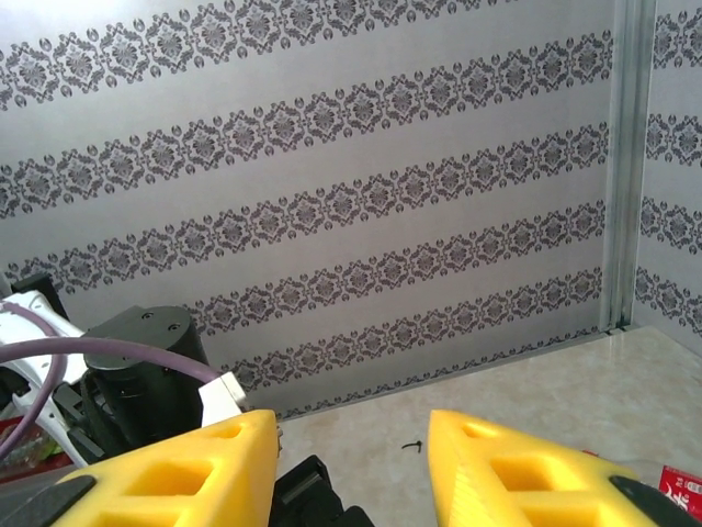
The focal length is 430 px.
What's the front-to-back distance from the spot at x=475, y=478 to the spot at x=23, y=451, relative to the camera?
71.3 centimeters

Quick one: depth of the spot at x=219, y=359?
75.4 centimeters

which one is more distant the spot at x=467, y=464 or the spot at x=671, y=25
the spot at x=671, y=25

Give me the depth of the spot at x=421, y=349.
81.8 centimeters

Where along the depth axis is the spot at x=570, y=189, counting from the camera?
73.7 centimeters

